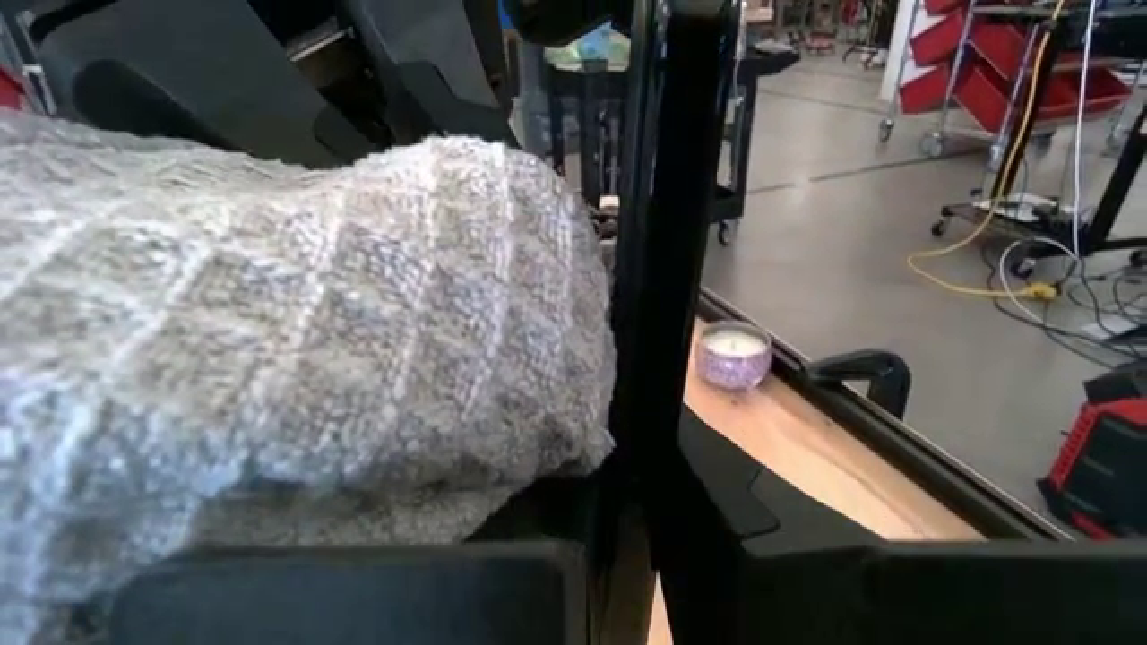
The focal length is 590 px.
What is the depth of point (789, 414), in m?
0.455
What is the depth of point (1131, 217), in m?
2.418
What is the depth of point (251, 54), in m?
0.101
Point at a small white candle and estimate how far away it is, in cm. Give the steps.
Pixel: (730, 343)
Edges: (705, 344), (766, 344)
Apparent size = 766 - 705 = 61 px
True size ≈ 5.0 cm
Depth = focal length * true size / apparent size = 590 * 5.0 / 61 = 48.4 cm
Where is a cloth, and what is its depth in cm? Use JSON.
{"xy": [309, 343], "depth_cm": 5.1}
